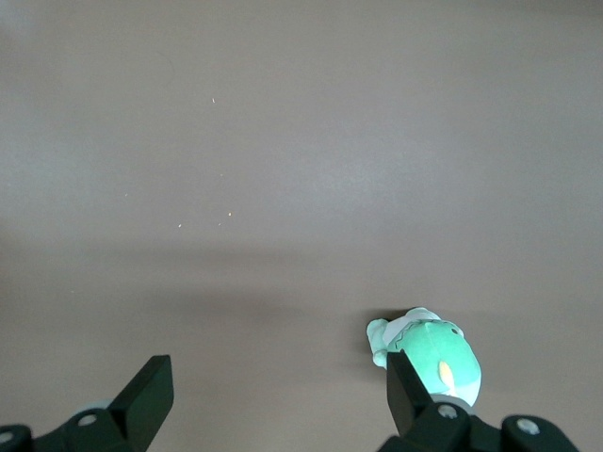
- Which is nearer to us in this shot, the surface at (229, 46) or the plush toy located at (428, 356)?
- The plush toy located at (428, 356).
- How far away from the viewer does the surface at (568, 295) sit?
- Roughly 57.6 cm.
- distance the surface at (22, 346) and the surface at (568, 295)
- Roughly 89.0 cm.
